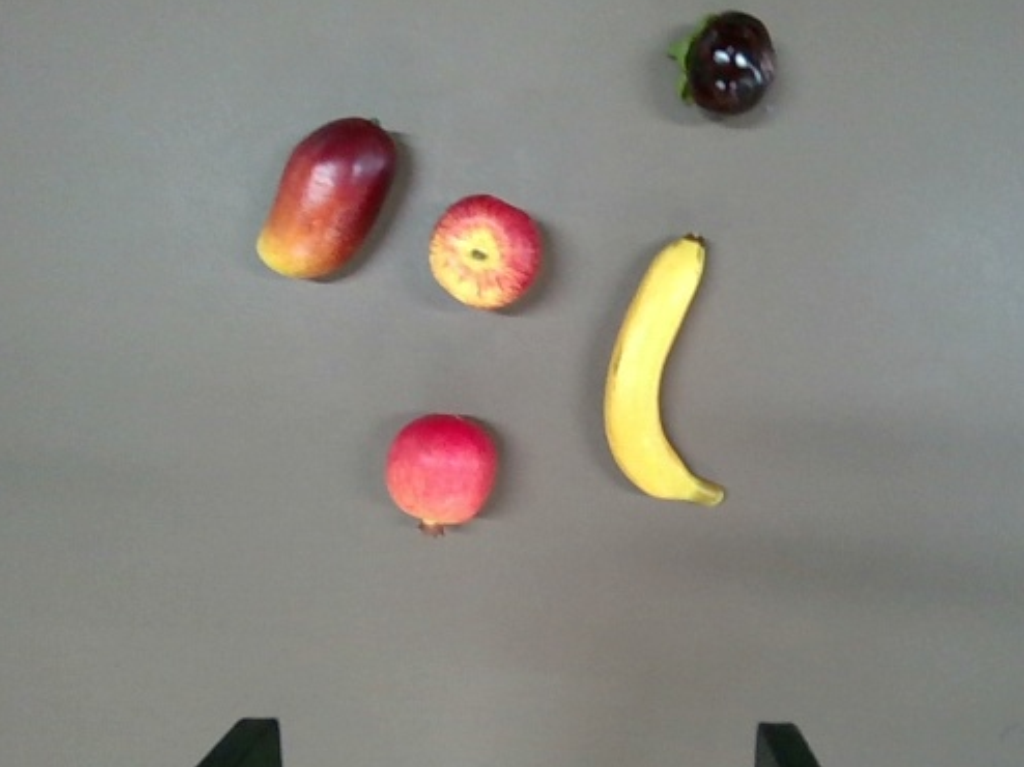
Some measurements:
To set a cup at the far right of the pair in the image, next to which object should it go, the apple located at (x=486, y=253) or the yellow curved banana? the yellow curved banana
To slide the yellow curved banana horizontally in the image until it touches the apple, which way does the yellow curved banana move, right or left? left
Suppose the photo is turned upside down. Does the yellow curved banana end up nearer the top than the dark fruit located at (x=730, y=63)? yes
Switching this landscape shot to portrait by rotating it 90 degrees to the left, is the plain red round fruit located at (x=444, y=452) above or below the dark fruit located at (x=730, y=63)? below
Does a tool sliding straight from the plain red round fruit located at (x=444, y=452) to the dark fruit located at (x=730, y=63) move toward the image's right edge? yes
